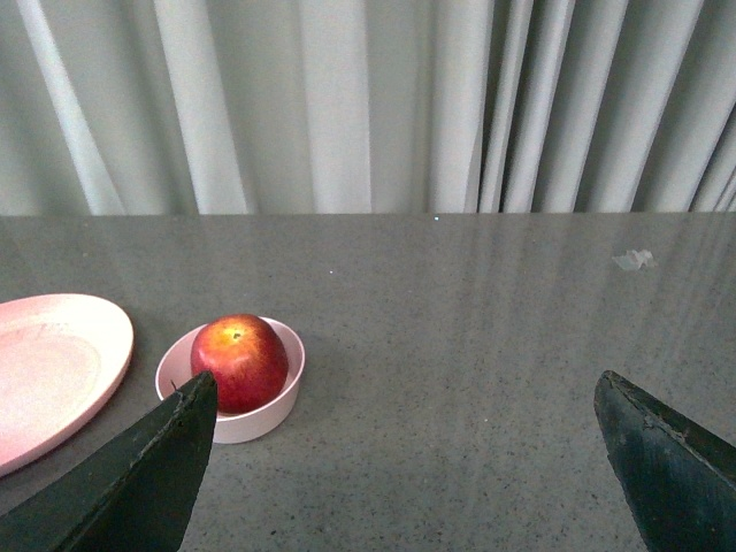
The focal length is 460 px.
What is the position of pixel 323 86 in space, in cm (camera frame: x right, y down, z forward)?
(-6.0, -26.3, 61.6)

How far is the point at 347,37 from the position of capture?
1.893ft

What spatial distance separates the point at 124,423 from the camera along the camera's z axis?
0.377 meters

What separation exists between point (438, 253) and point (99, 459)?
0.572 metres

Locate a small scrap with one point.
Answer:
[633,260]

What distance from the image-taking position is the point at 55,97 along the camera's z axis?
0.617 m

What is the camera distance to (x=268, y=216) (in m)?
0.726

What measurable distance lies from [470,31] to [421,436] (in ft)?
1.555

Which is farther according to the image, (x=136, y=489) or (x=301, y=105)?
(x=301, y=105)

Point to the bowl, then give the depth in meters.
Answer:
(267, 415), 0.359 meters

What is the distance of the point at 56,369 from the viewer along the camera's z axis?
42.6 cm

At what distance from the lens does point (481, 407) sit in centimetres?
39.3

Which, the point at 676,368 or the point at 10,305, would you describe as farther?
the point at 10,305

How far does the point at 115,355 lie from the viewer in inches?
17.04

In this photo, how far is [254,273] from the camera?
22.86 inches

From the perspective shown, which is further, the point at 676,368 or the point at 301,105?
the point at 301,105

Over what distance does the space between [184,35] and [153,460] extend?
24.97 inches

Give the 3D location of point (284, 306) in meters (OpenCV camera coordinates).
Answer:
(-0.095, 0.028, 0.520)

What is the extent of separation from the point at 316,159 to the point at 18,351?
436 mm
